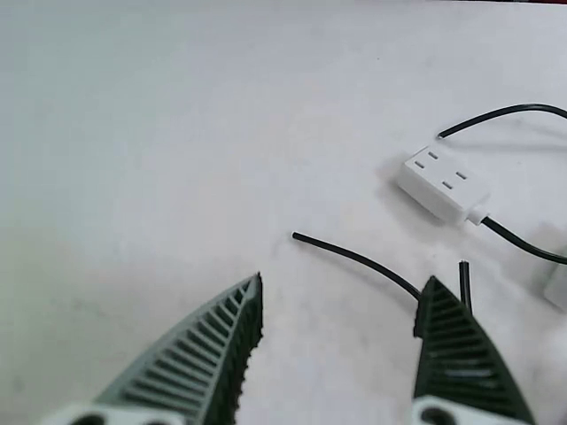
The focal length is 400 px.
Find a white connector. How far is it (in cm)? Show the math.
Location: (431, 176)
Endpoints: (409, 159), (484, 217)
Size in pixels = sqrt((484 - 409)^2 + (217 - 159)^2) = 95 px
True size: about 5.4 cm
Distance = focal length * true size / size in pixels = 400 * 5.4 / 95 = 22.7 cm
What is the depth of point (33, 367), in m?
0.210
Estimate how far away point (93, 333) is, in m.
0.219
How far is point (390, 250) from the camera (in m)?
0.242
